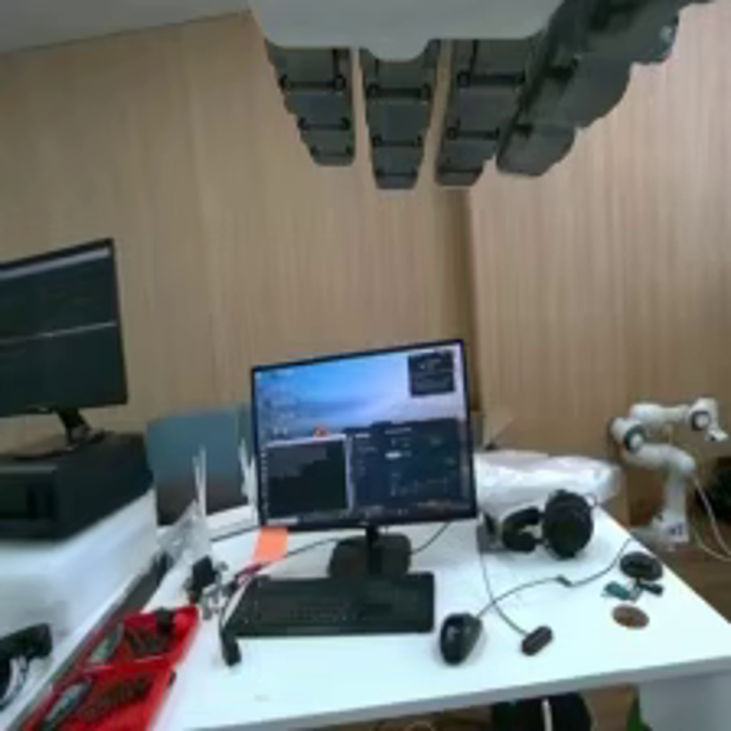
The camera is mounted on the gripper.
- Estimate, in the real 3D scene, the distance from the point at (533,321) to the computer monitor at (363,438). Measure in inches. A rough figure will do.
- 71 inches
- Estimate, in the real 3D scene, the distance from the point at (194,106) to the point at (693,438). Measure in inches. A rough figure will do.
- 136 inches
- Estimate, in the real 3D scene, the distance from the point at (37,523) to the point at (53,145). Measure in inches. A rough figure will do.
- 98 inches
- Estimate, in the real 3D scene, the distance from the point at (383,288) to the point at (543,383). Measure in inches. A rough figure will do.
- 41 inches
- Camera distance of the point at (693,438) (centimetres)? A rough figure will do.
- 274 centimetres
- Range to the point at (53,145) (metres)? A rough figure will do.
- 2.77 metres
